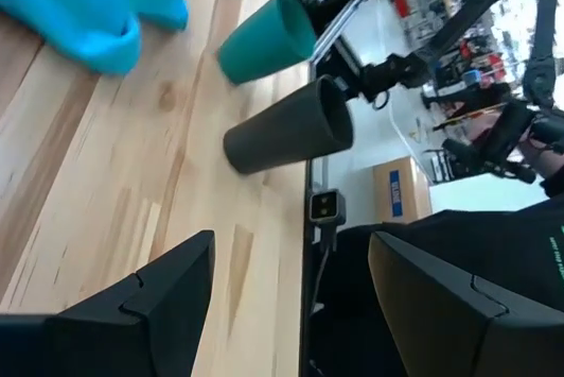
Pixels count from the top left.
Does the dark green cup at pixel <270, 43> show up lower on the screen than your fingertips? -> No
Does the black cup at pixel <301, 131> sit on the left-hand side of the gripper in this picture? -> No
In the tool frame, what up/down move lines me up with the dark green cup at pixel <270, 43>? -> Up by 7.7 centimeters
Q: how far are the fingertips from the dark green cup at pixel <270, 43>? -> About 31.8 centimeters
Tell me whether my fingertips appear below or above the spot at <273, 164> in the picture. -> Below
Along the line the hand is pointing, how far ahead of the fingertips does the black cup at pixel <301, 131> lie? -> About 23.2 centimeters
